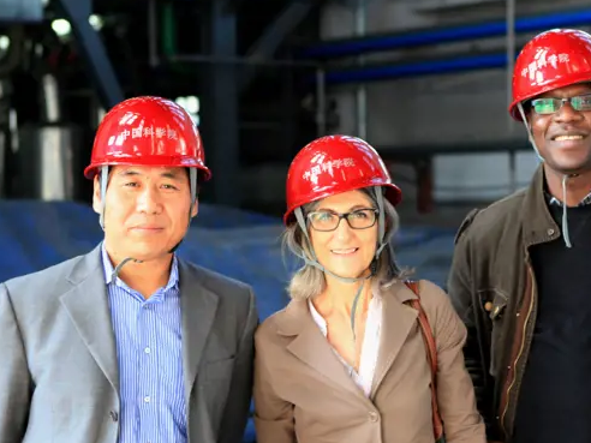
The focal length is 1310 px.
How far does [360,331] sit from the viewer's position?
2.76 meters

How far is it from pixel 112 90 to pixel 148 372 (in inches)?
415

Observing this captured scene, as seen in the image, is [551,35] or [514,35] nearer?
[551,35]

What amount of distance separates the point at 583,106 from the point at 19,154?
13033 mm

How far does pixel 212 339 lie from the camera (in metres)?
2.69

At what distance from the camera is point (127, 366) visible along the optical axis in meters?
2.63

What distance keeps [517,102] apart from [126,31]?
13.7 m

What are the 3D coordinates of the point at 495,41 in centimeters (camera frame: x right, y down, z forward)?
(206, -186, 1342)

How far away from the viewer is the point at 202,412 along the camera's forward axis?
8.61 ft

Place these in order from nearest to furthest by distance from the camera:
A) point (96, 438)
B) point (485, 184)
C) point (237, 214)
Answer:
point (96, 438) → point (237, 214) → point (485, 184)

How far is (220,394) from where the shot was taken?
105 inches

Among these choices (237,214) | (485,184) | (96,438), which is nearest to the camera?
(96,438)

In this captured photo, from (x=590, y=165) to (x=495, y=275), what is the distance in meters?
0.33

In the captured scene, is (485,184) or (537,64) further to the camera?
(485,184)

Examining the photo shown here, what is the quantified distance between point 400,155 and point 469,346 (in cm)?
1099

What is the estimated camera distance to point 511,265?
2.83 m

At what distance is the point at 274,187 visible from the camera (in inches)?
609

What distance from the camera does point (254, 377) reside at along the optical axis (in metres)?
2.81

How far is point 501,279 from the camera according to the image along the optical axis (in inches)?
112

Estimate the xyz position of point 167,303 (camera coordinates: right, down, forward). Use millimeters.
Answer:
(-261, 167, 2719)

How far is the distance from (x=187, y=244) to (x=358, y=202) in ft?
20.6

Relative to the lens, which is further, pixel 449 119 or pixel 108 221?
pixel 449 119

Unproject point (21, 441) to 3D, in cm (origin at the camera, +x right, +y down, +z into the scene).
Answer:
(-54, 43, 264)
